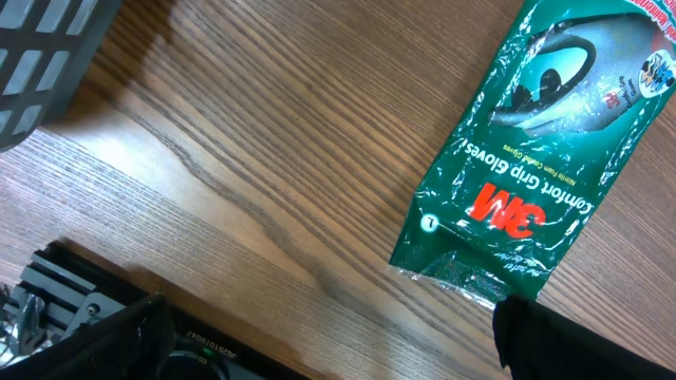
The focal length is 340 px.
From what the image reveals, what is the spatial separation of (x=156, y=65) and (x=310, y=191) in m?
0.141

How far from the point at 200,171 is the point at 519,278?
27.1cm

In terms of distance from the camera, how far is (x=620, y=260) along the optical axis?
0.296m

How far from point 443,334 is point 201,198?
0.243m

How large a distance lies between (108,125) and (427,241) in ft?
0.834

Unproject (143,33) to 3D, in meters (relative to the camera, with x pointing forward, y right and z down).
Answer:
(0.233, -0.134, -0.109)

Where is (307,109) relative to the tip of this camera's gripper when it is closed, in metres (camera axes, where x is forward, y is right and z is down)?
(0.155, -0.022, -0.094)

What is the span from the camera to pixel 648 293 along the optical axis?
0.307 m

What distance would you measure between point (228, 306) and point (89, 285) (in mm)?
107

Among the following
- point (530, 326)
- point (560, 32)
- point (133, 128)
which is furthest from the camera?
point (133, 128)

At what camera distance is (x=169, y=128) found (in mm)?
252

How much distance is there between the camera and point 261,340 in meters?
0.310

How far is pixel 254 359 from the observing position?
0.287 metres

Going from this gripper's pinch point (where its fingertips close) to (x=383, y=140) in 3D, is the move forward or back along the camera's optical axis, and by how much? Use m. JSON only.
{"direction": "forward", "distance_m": 0.164}

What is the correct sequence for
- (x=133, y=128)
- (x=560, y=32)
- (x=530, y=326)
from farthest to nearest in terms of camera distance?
(x=133, y=128) > (x=560, y=32) > (x=530, y=326)

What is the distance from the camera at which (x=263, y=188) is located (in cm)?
26.7

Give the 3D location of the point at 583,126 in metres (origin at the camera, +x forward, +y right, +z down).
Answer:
(0.244, 0.176, -0.047)

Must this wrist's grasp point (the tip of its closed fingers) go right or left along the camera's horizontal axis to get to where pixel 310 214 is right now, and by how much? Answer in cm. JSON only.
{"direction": "left", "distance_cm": 2.2}

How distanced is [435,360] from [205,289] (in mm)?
221

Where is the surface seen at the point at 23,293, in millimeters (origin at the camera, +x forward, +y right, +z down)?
(263, -244, 79)

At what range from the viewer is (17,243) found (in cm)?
27.5

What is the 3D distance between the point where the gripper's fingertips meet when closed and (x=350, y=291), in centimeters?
20.9

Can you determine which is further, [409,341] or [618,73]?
[409,341]

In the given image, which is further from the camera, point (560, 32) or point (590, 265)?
point (590, 265)

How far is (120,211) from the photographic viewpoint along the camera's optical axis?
10.62 inches

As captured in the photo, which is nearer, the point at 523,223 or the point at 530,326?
the point at 530,326

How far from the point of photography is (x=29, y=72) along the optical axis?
0.569 ft
